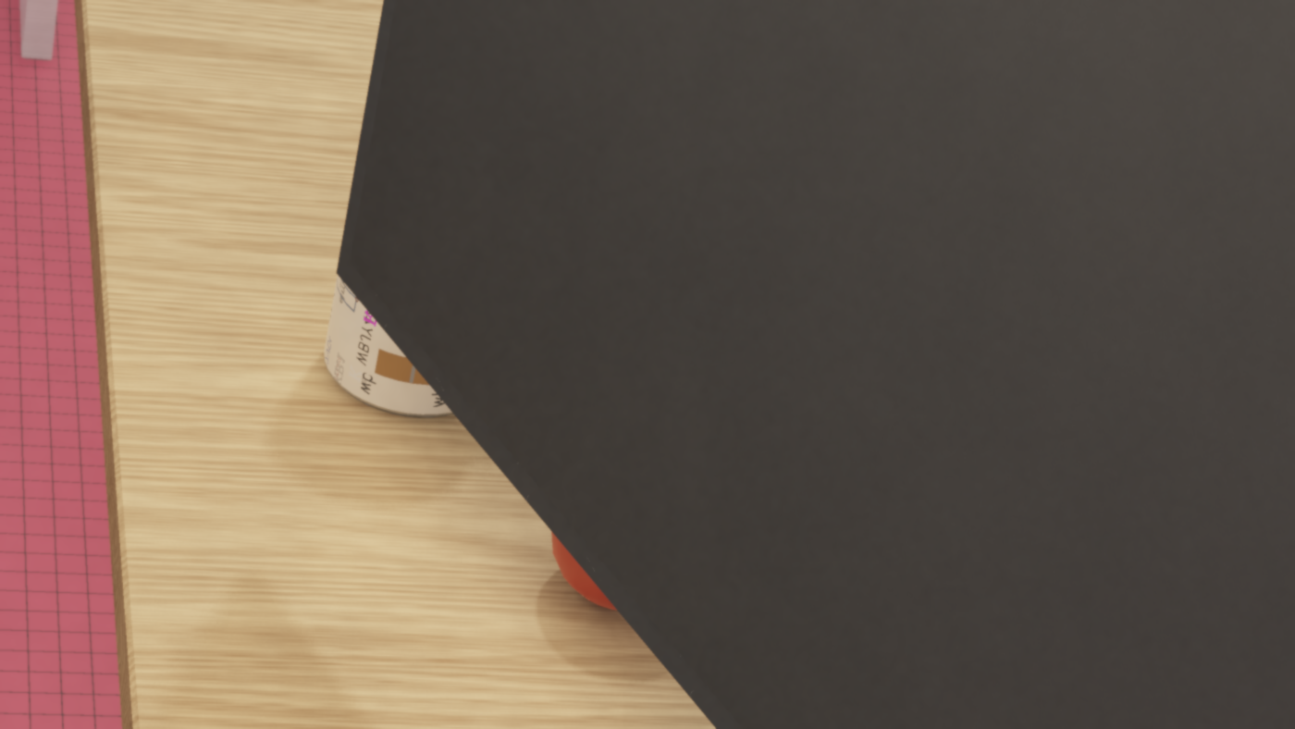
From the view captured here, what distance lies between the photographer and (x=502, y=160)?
994mm

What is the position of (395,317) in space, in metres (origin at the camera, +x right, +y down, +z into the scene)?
(-0.095, -0.018, 1.079)

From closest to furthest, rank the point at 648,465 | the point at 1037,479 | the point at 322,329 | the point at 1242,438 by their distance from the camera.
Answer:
the point at 1242,438 < the point at 1037,479 < the point at 648,465 < the point at 322,329

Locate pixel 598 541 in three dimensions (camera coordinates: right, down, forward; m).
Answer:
(-0.017, 0.060, 0.980)

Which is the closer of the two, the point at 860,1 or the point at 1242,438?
the point at 1242,438

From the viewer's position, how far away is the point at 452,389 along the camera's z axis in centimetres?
105.0

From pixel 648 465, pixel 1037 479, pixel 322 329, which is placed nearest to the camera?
pixel 1037 479

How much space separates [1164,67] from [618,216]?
0.860ft

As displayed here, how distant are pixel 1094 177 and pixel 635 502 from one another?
0.261 metres

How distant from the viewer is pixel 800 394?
0.868m

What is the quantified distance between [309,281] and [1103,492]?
0.602 m

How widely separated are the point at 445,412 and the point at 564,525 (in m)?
0.233

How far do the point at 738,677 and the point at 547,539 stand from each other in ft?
0.859

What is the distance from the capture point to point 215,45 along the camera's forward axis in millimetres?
1453

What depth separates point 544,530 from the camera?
3.858 feet

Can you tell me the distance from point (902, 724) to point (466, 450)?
397 mm

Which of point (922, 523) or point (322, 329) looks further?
point (322, 329)

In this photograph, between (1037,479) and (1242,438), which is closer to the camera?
(1242,438)

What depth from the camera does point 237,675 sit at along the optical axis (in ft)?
3.491

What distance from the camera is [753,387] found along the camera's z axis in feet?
2.915

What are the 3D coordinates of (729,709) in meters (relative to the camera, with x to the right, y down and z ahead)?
(0.026, 0.111, 0.928)

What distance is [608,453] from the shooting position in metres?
0.966

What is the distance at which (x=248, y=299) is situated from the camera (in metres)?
1.271
